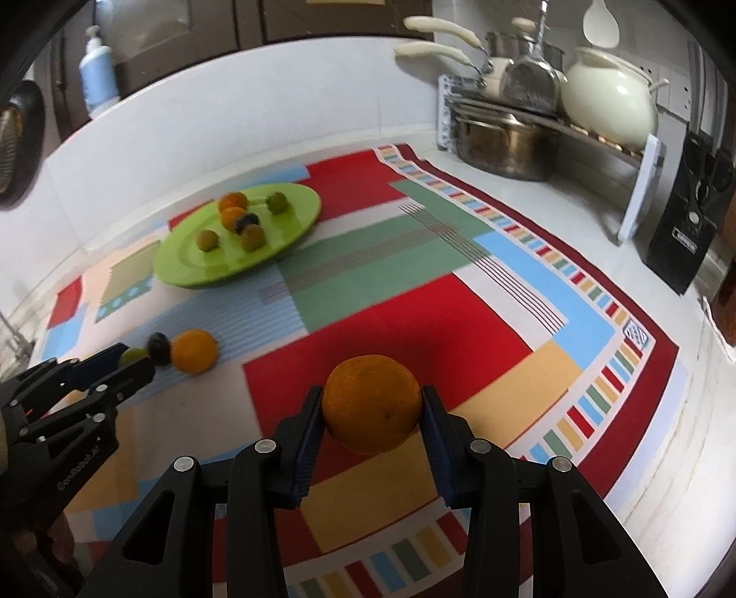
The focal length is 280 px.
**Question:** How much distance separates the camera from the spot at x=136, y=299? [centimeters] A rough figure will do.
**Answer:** The depth is 25 centimeters.

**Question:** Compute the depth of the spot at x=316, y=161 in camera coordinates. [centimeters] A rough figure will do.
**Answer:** 42 centimeters from the camera.

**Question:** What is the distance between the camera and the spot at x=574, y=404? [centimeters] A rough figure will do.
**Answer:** Estimated at 15 centimeters.

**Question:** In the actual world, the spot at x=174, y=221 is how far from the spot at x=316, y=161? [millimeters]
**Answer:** Around 253 millimeters.

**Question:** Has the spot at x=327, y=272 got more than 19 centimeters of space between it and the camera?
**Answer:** Yes.

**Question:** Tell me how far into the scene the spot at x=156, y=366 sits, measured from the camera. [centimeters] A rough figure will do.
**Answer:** 19 centimeters or so.

